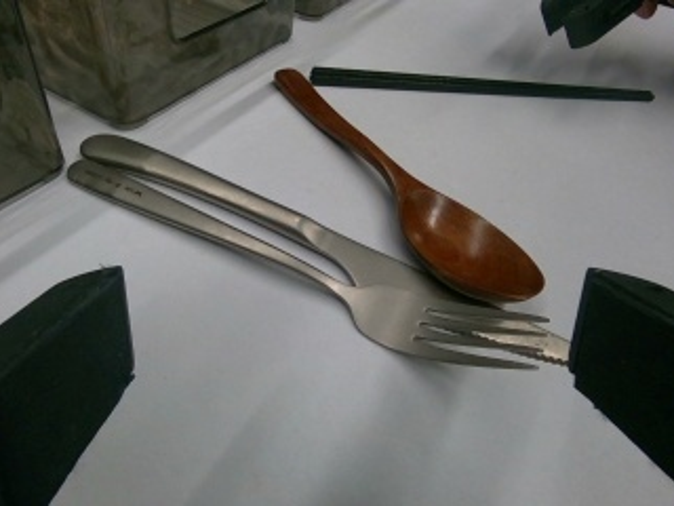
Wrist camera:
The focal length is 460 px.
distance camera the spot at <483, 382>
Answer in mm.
159 mm, roughly.
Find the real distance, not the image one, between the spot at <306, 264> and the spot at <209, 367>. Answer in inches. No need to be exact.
About 2 in apart.
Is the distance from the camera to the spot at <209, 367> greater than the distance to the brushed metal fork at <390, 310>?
No
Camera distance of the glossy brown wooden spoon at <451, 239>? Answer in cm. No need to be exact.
Roughly 18 cm from the viewpoint.
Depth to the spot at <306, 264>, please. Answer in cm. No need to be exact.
Somewhere near 18 cm.
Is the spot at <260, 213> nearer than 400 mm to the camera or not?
Yes
